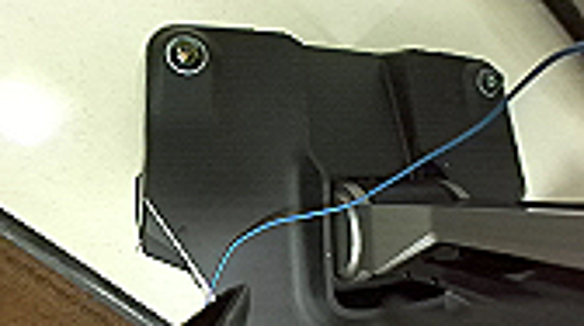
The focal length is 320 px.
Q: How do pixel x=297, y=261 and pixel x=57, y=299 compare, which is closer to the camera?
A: pixel x=297, y=261
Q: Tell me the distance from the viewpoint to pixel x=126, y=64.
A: approximately 67.2 cm
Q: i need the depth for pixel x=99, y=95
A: approximately 65.3 cm
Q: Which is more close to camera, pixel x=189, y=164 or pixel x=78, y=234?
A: pixel x=189, y=164
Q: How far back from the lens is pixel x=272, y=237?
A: approximately 40.7 cm
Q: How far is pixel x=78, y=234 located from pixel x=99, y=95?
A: approximately 28.3 cm
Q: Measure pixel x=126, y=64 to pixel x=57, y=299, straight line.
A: approximately 48.6 cm
